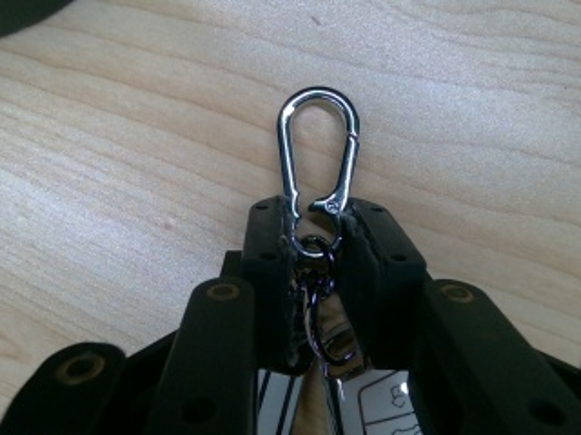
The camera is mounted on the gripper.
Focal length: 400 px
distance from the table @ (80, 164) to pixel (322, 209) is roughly 70 millimetres
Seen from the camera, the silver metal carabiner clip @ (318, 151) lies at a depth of 110 millimetres.
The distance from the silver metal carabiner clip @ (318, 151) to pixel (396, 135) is 22 millimetres.
